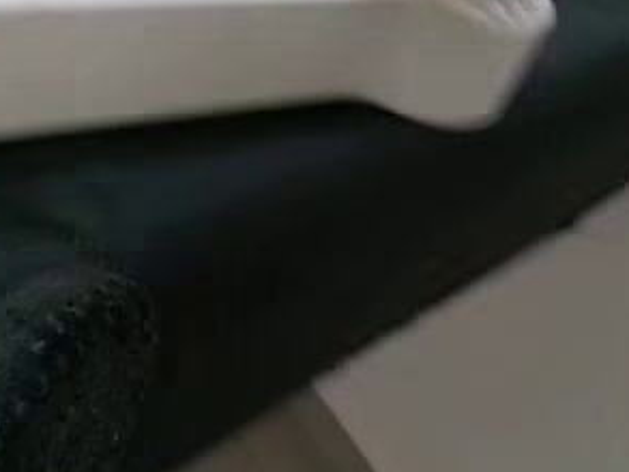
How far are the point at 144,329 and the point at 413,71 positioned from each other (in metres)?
0.16

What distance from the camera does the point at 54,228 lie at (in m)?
0.19

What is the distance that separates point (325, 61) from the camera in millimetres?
231

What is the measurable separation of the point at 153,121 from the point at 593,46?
0.19 metres

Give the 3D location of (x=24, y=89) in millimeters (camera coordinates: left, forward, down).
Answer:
(63, 193, -32)

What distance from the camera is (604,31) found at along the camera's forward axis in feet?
1.14

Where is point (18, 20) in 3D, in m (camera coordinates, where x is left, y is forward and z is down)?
(0.060, 0.181, -0.044)

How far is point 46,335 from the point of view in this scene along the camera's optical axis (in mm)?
80

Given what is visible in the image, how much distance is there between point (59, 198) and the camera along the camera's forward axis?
0.639ft

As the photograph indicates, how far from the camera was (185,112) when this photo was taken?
0.22 m

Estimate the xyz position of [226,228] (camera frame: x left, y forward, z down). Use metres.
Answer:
(0.021, 0.212, -0.002)

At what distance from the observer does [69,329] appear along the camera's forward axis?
3.25 inches

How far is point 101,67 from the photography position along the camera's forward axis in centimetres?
19.8

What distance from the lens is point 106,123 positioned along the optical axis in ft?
0.70
